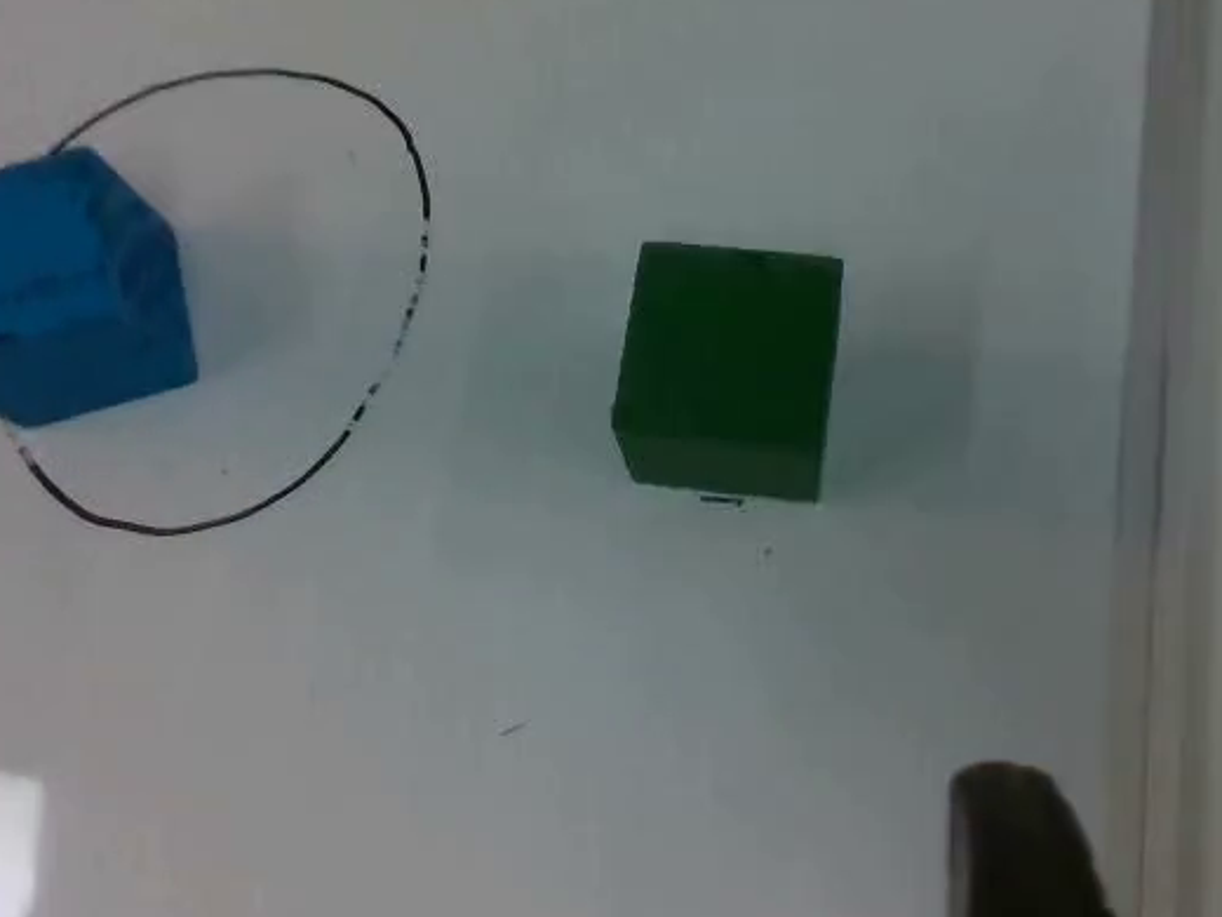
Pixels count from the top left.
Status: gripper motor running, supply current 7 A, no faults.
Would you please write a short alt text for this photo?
Blue and green blocks on a white surface
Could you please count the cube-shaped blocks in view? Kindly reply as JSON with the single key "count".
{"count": 2}
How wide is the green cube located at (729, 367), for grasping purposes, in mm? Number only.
48
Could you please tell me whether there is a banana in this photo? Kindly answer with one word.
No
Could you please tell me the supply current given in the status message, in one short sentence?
The supply current is 7 A.
